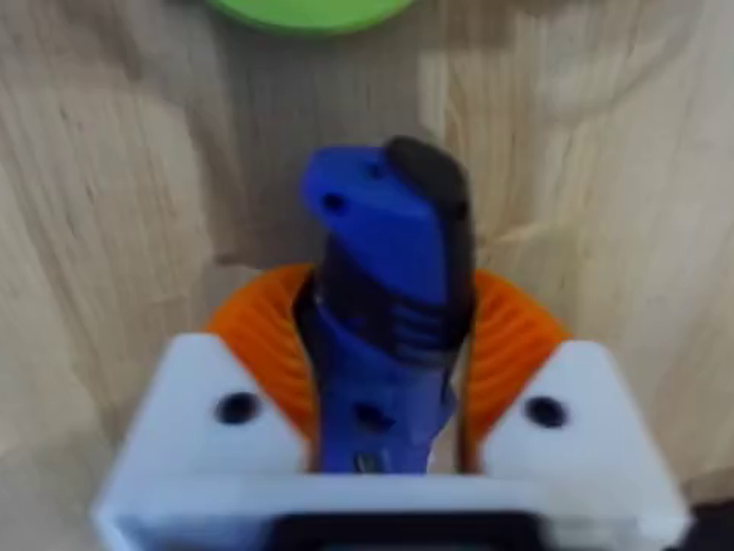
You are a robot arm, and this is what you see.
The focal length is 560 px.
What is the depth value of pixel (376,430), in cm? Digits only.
18.1
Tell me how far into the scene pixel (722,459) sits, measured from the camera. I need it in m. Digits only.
0.341
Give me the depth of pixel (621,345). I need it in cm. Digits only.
26.5
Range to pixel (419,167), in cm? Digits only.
16.6
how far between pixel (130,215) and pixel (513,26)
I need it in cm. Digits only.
13.8
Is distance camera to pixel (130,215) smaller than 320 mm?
Yep.
